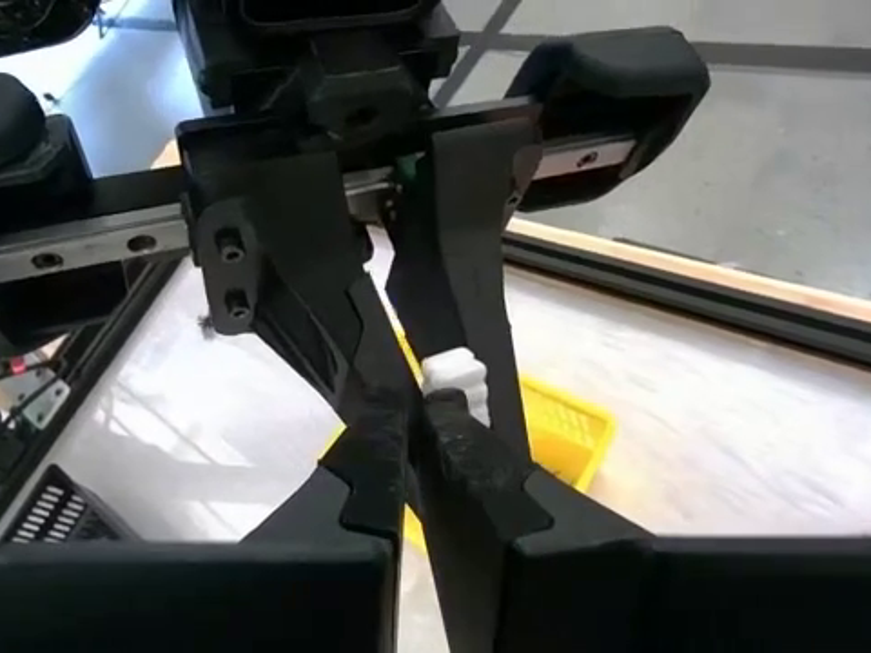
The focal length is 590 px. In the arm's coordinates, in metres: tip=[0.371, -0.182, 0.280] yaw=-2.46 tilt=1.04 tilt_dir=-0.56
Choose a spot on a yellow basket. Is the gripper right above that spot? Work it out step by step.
Yellow basket: pixel (568, 423)
Where the gripper would land: (640, 619)
Gap right in the image ≈ -0.011 m
Gap up in the image ≈ 0.102 m
Image right, in the arm's axes = (cos(yaw), sin(yaw)) = (cos(-2.46), sin(-2.46)) = (-0.777, -0.630)
Image up, in the arm's axes = (-sin(yaw), cos(yaw)) = (0.630, -0.777)
Move = gap right * image right + gap up * image up = -0.011 * (-0.777, -0.630) + 0.102 * (0.630, -0.777) = (0.073, -0.072) m
Goal = tip + move = (0.371, -0.182) + (0.073, -0.072) = (0.444, -0.254) m
Distance to move = sqrt(0.073^2 + (-0.072)^2) = 0.103 m
Lined up (within 0.02 m)? 0.103 >= 0.02, so no
